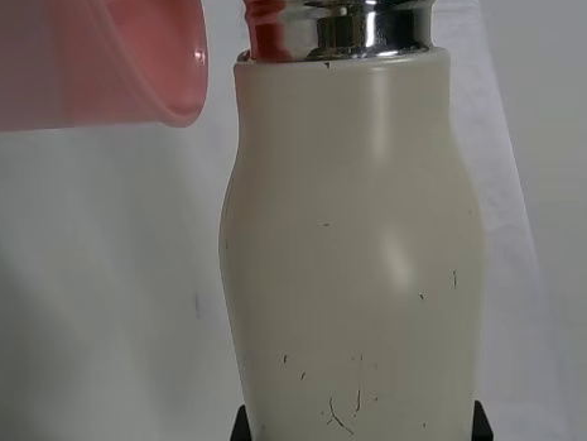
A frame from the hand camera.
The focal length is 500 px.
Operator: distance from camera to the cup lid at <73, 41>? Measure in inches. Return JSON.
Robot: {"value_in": 3.6}
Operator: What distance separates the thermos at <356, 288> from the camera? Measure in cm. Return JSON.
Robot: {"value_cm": 10.3}
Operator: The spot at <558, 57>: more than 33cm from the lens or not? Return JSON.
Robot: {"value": true}
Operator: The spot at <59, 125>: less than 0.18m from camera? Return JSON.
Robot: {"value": true}
